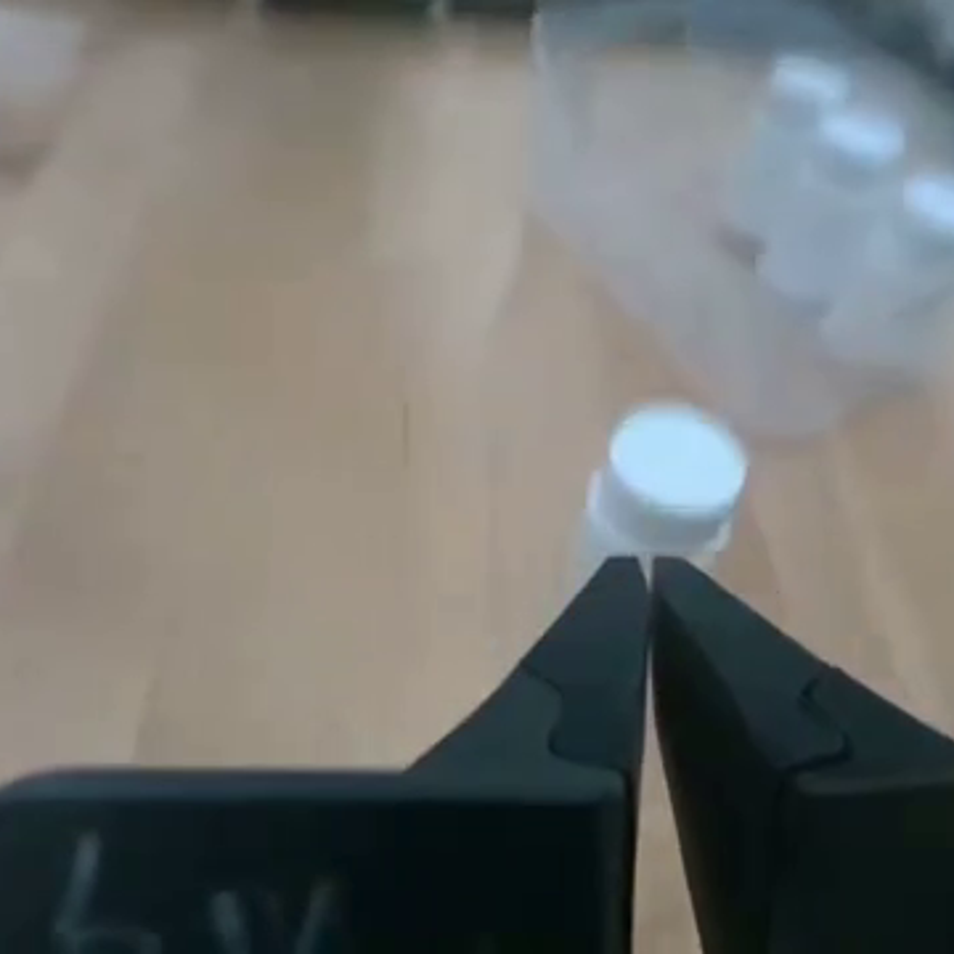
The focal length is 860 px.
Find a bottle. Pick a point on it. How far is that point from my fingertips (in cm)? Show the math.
Where the fingertips would meet: at (645, 620), depth: about 10.9 cm
Bottle: at (666, 486), depth: about 21.3 cm
Ahead = object depth - fingertip depth = 21.3 - 10.9 = 10.4 cm
Right of the fingertips: about 1.5 cm
Down from the fingertips: about -1.5 cm
Total distance = sqrt(ahead^2 + right^2 + down^2) = sqrt(10.4^2 + 1.5^2 + (-1.5)^2) = 10.6 cm
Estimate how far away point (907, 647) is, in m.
0.27
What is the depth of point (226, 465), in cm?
28.1
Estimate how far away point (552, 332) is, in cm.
34.4
